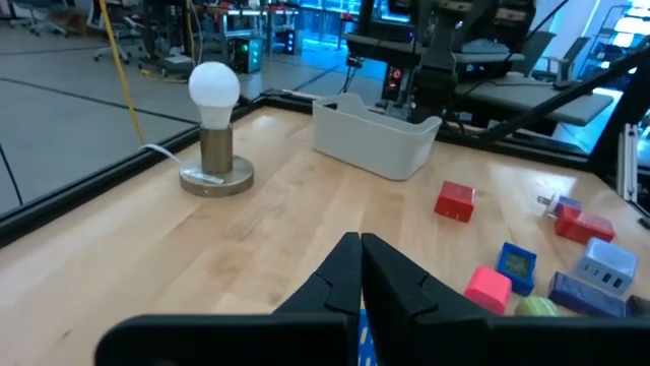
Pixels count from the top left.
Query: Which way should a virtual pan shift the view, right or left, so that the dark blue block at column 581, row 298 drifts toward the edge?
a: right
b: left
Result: b
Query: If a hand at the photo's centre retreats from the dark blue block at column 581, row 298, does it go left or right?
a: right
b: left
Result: b
